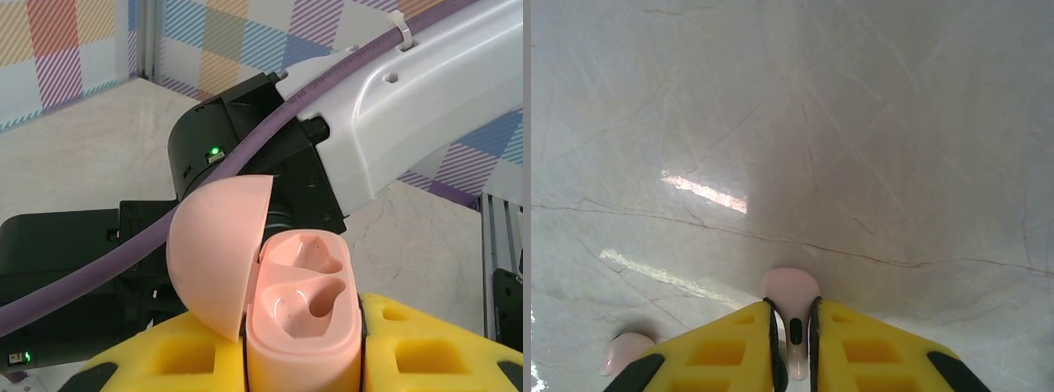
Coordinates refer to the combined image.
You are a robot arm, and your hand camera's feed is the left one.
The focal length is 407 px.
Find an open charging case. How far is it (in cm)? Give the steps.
Location: (300, 313)
Endpoints: (222, 335), (348, 251)
Size in the image = √((348 − 222)² + (335 − 251)²) = 151 px
Real size ≈ 3.1 cm
Distance from the camera = focal length × real size / size in the image = 407 × 3.1 / 151 = 8.4 cm
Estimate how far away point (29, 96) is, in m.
0.64
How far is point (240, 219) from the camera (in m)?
0.08
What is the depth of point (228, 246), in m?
0.08
